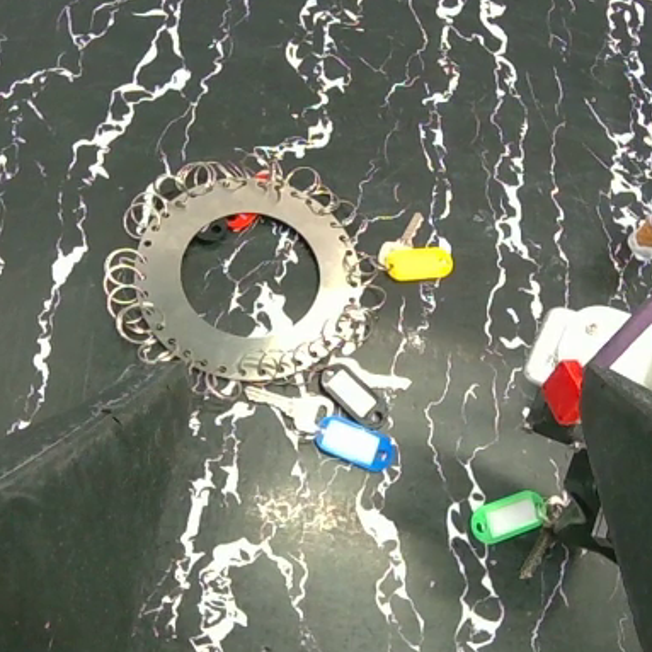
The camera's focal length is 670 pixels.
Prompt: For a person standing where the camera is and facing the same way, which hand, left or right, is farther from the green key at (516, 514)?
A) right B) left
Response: B

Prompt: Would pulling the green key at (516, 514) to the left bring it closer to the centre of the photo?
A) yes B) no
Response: A

